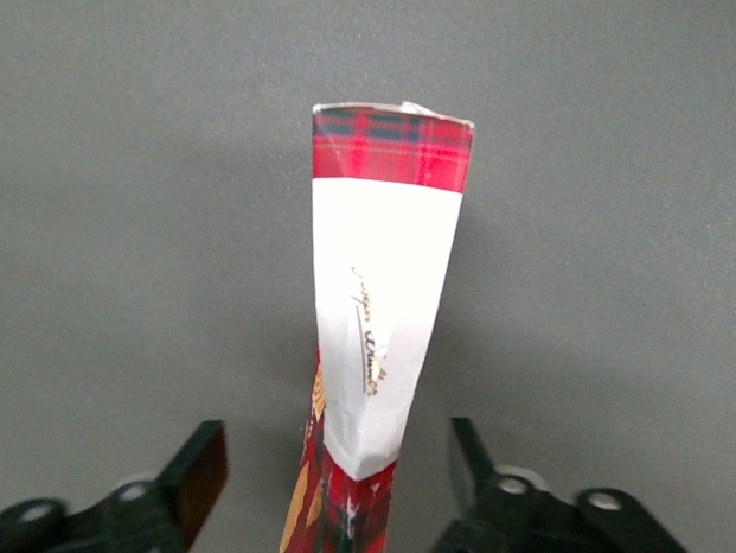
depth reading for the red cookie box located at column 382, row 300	11.0 cm
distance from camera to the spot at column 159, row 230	21.8 cm
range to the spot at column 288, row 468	22.9 cm
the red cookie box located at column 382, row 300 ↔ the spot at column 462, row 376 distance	12.2 cm
